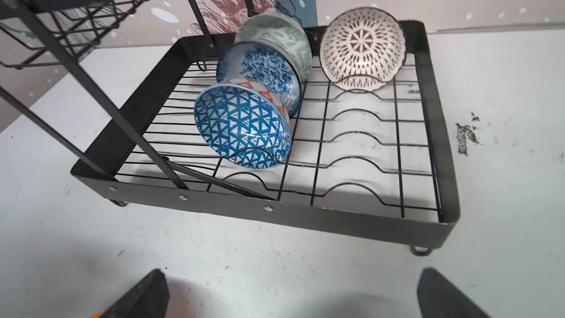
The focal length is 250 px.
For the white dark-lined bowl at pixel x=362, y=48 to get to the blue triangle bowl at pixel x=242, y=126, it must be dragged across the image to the left.
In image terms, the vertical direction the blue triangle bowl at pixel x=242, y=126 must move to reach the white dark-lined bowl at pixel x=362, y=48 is up.
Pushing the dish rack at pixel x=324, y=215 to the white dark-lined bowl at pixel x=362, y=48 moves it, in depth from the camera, farther
